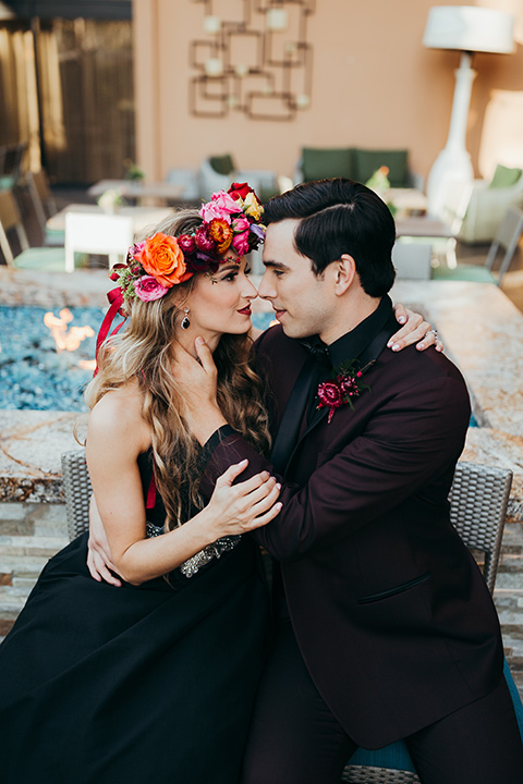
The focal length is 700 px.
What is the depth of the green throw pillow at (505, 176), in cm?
853.9
